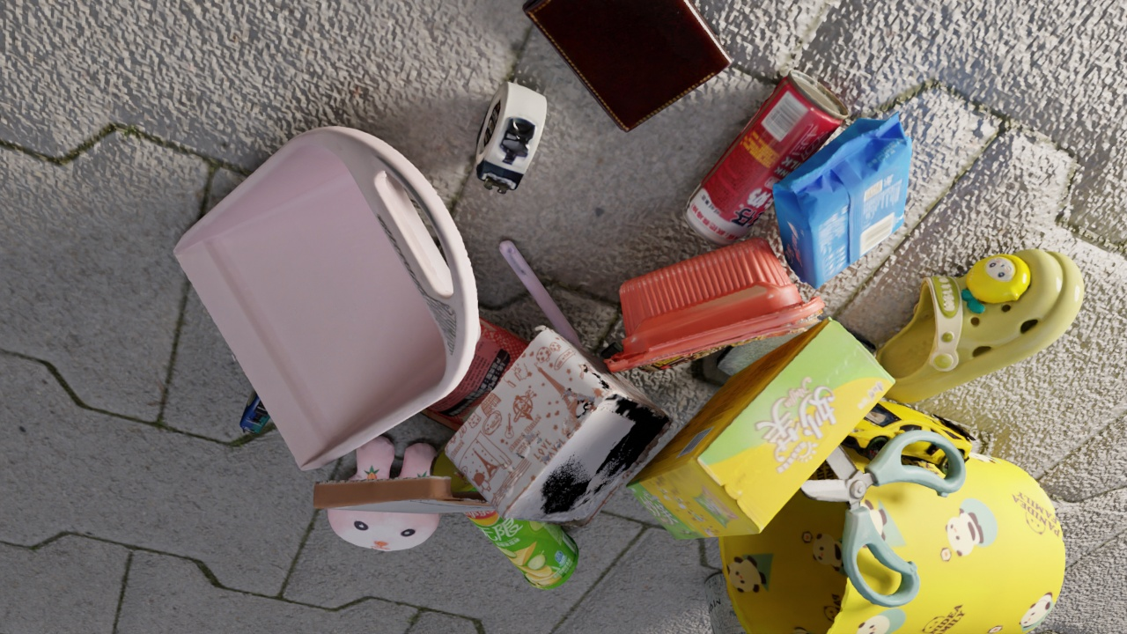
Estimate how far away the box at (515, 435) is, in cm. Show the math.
Edge pixels: (323, 508), (564, 338)
Real span ≈ 24.6 cm
Span in pixels = √((564 − 323)² + (508 − 338)²) = 295 px
Focal length ≈ 810 px
Distance from the camera = focal length × real span / span in pixels = 810 × 24.6 / 295 = 67.5 cm
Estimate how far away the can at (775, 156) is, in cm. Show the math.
Edge pixels: (824, 86), (696, 232)
Real span ≈ 14.6 cm
Span in pixels = √((824 − 696)² + (232 − 86)²) = 194 px
Distance from the camera = focal length × real span / span in pixels = 810 × 14.6 / 194 = 61.0 cm
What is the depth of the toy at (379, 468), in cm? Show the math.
Edge pixels: (383, 436), (383, 551)
Real span ≈ 12.4 cm
Span in pixels = 551 − 436 = 115 px
Distance from the camera = focal length × real span / span in pixels = 810 × 12.4 / 115 = 87.3 cm
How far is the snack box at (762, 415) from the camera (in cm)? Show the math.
Edge pixels: (855, 339), (670, 532)
Real span ≈ 21.6 cm
Span in pixels = √((855 − 670)² + (532 − 339)²) = 267 px
Distance from the camera = focal length × real span / span in pixels = 810 × 21.6 / 267 = 65.5 cm
